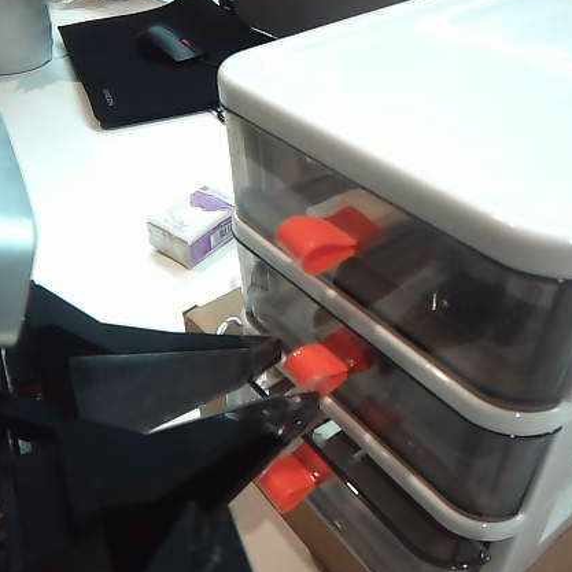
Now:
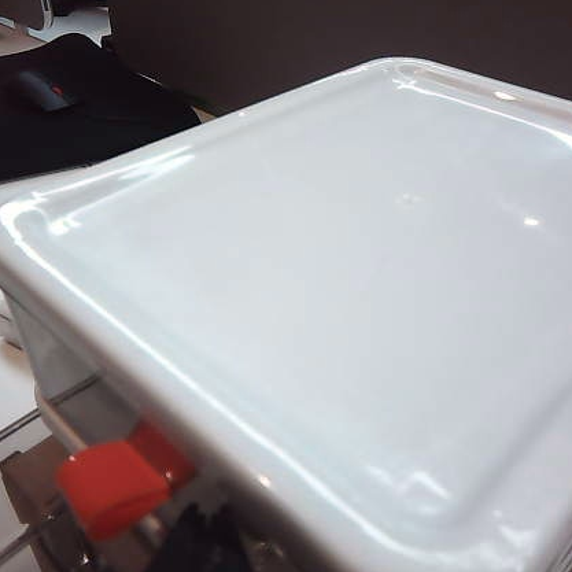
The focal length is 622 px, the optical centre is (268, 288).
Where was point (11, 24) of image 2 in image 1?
out of view
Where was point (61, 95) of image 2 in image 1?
[189, 46]
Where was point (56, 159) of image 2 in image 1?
[187, 104]
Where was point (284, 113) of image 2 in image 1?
[457, 3]
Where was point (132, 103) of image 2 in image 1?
hidden
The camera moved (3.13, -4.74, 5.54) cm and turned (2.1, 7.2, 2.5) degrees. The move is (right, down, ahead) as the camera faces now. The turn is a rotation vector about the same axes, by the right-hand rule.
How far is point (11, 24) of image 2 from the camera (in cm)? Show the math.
Match in image 1: out of view, so can't triangulate
Depth by eye ~ 113.7 cm
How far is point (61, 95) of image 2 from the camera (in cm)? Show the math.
Match in image 1: (189, 46)
Lens distortion: small
Without the rotation = (189, 46) rotated by (-2.1, -7.2, -2.5) degrees = (99, 72)
Parallax in x = 99 - 61 = 38 px
Pixels from centre = 99 - 268 = -169 px
Depth = (focal length * move right - pixels from centre * move ahead) / parallax = (622 * 3.13 - (-169) * 5.54) / 38 = (1946.86 - (-936.26)) / 38 = 2883.12 / 38 = 75.9 cm
